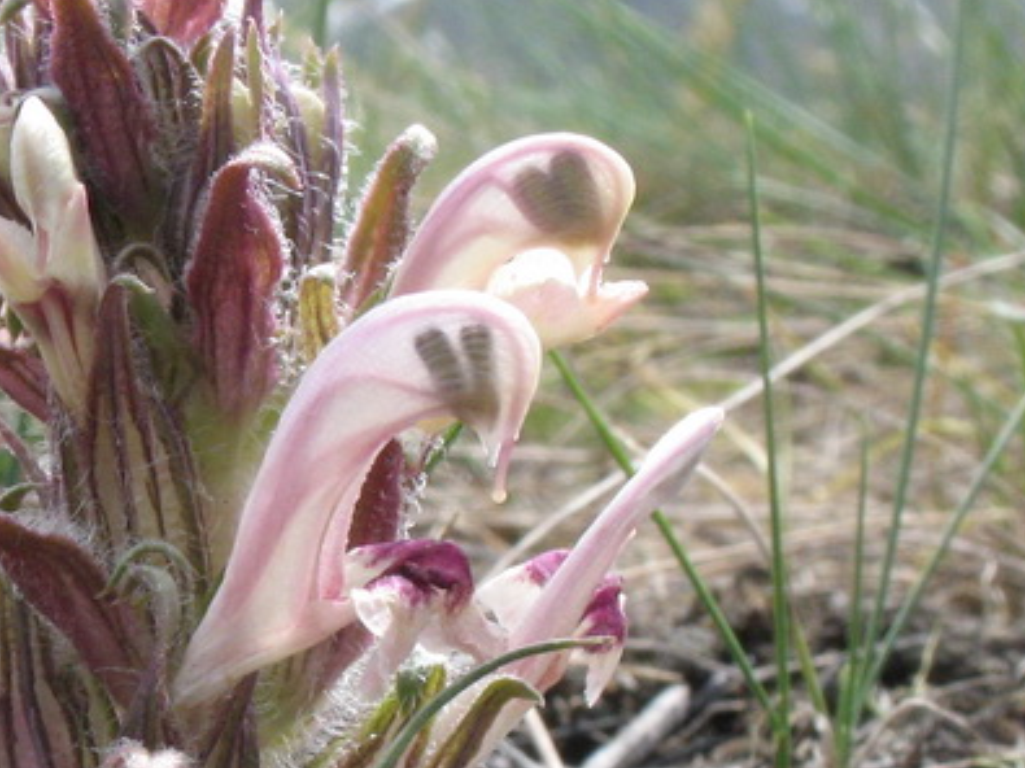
- the pink flower at (341,455) distance to camera (centimeters): 12.0
- depth reading for pixel (138,97) (centimeters): 12.8
- depth reading for pixel (398,359) (centimeters): 11.7
- pixel (110,419) range from camera (centimeters): 12.9
- estimated depth of pixel (411,605) (centimeters): 12.5
